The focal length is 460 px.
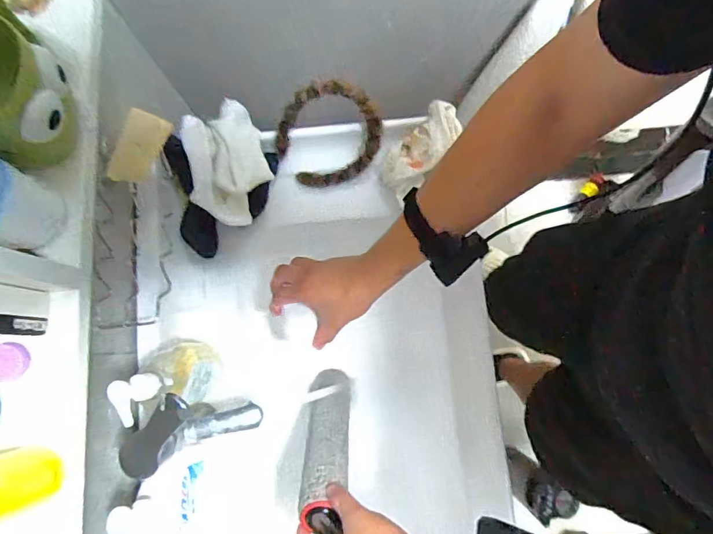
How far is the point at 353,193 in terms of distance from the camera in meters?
0.69

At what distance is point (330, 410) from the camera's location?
64.8 centimetres

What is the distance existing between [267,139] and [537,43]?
431 mm

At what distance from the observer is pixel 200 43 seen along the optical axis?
2.358 ft

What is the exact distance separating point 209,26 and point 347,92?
0.25 meters

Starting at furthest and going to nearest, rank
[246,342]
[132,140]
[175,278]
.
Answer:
[246,342] → [175,278] → [132,140]

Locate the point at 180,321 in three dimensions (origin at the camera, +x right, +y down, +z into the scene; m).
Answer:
(-0.261, 0.081, 0.677)

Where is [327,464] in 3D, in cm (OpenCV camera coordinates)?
(-3.5, 24.2, 55.6)

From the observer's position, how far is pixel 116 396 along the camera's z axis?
1.393 ft

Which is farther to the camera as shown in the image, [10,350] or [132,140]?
[132,140]

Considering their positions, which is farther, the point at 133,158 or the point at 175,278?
the point at 175,278

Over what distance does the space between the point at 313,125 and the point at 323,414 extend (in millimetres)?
415

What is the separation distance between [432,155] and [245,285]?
34.2 cm

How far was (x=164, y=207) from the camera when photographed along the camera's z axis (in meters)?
0.58

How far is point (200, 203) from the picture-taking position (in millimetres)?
625

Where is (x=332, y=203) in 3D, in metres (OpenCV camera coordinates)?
(-0.036, -0.097, 0.689)

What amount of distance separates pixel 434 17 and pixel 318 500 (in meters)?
0.71

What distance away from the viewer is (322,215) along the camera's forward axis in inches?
27.02

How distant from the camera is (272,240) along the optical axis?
689 millimetres

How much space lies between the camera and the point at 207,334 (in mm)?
700

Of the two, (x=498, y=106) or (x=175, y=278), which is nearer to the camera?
(x=498, y=106)

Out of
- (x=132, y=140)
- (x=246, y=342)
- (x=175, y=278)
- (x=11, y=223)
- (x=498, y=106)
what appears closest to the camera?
(x=11, y=223)

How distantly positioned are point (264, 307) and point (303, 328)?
80mm
